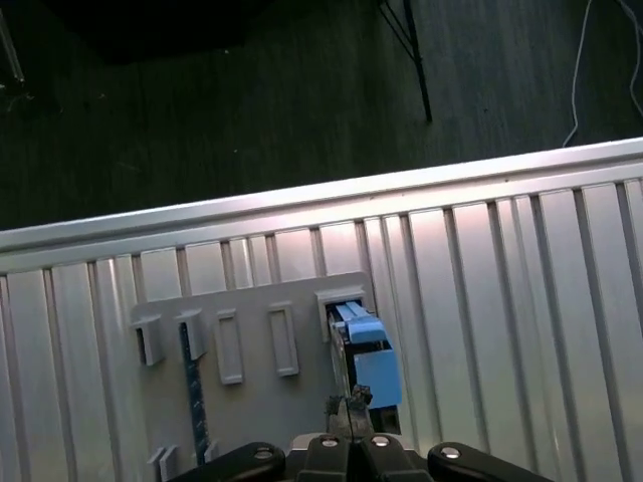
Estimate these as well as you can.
depth order the spot at 355,36 vs the spot at 465,210 - farther: spot at 355,36
measured depth of the spot at 427,124 (m): 1.194
estimated depth of the spot at 22,138 (m): 1.173
